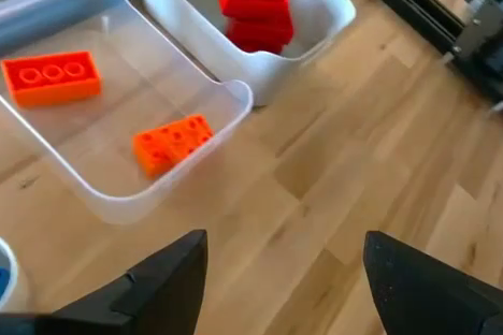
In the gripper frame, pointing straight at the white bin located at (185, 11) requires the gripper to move up.
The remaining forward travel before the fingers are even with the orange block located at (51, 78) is 7.5 in.
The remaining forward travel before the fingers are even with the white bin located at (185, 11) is 10.2 in.
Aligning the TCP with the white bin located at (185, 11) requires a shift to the left.
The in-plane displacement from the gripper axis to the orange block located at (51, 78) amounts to 6.9 in to the left and 1.7 in up.
